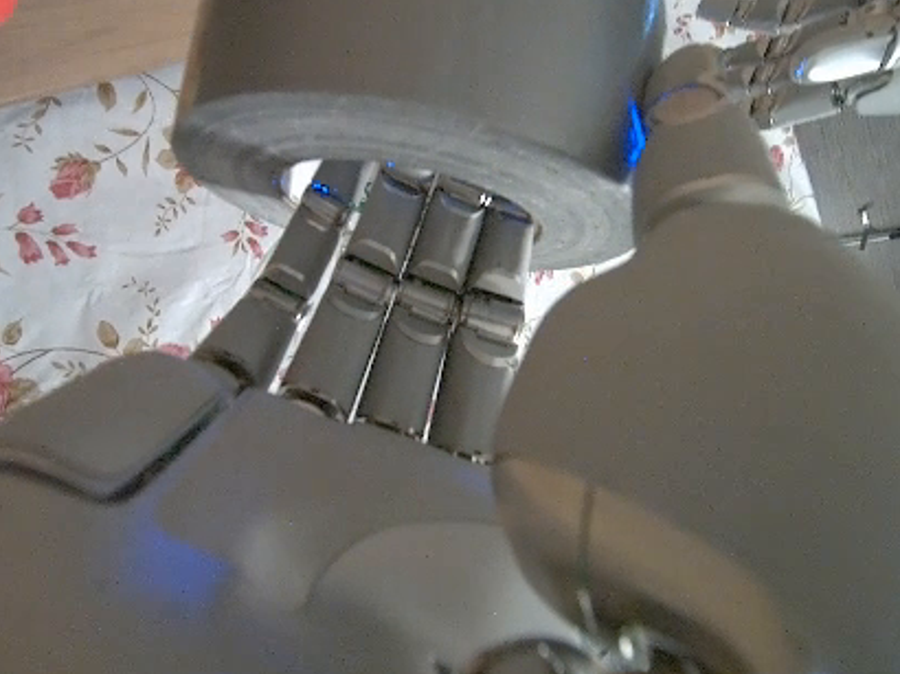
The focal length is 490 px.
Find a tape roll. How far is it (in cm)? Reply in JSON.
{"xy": [431, 29], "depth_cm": 8.0}
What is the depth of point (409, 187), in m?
0.121
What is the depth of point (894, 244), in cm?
165.4
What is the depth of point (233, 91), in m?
0.091
